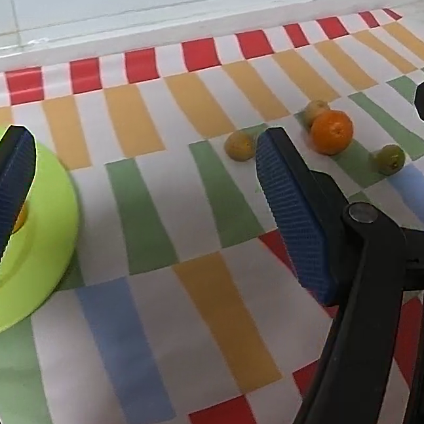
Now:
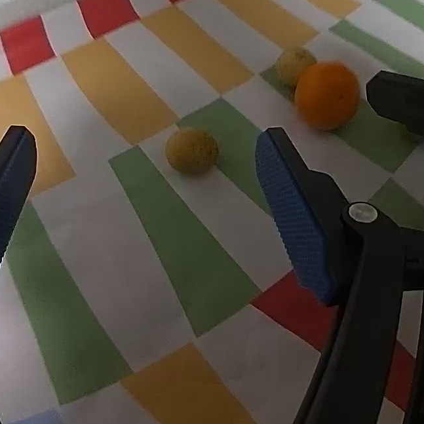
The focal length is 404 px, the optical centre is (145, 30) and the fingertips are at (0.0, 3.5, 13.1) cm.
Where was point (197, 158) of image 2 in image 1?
[243, 151]
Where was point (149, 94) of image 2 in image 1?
[220, 112]
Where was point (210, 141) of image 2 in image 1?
[253, 142]
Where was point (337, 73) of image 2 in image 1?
[339, 117]
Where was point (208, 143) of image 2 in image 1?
[252, 142]
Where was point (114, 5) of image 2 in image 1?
[205, 52]
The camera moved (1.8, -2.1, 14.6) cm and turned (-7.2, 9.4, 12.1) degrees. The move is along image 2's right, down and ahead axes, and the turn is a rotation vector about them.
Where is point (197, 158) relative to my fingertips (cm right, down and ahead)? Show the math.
Same point in image 1: (243, 151)
Lens distortion: small
With the camera's turn undone = (243, 151) rotated by (7.2, -9.4, -12.1) degrees = (190, 80)
Parallax in y = 80 - 158 = -78 px
Pixels from centre = 80 - 30 = 50 px
Depth = (focal length × move down - pixels from centre × move ahead) / parallax = (404 × (-2.1) - 50 × 14.6) / (-78) = (-848.4 - 730) / (-78) = -1578.4 / (-78) = 20.2 cm
Right of the camera ≈ 2.7 cm
Down from the camera ≈ 6.8 cm
Offset = (right, down, depth) - fingertips = (2.7, 6.8, 20.2) - (0.0, 3.5, 13.1) = (2.7, 3.3, 7.1) cm
Between the fingers? no
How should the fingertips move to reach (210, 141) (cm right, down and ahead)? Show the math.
Same point in image 1: (253, 142)
Lens distortion: small
With the camera's turn undone = (253, 142) rotated by (7.2, -9.4, -12.1) degrees = (198, 70)
Parallax in y = 70 - 141 = -71 px
Pixels from centre = 70 - 30 = 40 px
Depth = (focal length × move down - pixels from centre × move ahead) / parallax = (404 × (-2.1) - 40 × 14.6) / (-71) = (-848.4 - 584) / (-71) = -1432.4 / (-71) = 20.2 cm
Right of the camera ≈ 3.3 cm
Down from the camera ≈ 5.8 cm
Offset = (right, down, depth) - fingertips = (3.3, 5.8, 20.2) - (0.0, 3.5, 13.1) = (3.3, 2.3, 7.1) cm
Between the fingers? no
